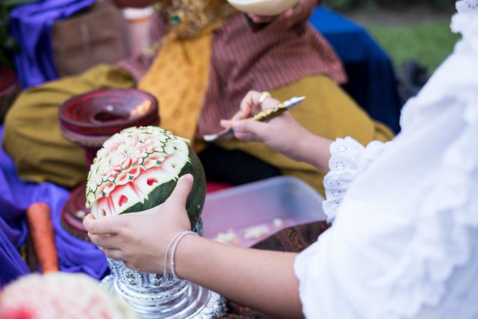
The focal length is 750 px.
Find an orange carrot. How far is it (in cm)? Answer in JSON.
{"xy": [42, 236], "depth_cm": 142.2}
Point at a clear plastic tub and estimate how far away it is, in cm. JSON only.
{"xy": [260, 209], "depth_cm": 152.2}
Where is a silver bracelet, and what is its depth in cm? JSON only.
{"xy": [167, 252], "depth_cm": 94.9}
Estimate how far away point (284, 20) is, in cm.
143.3
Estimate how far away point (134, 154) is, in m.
1.067
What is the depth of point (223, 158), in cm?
157.1
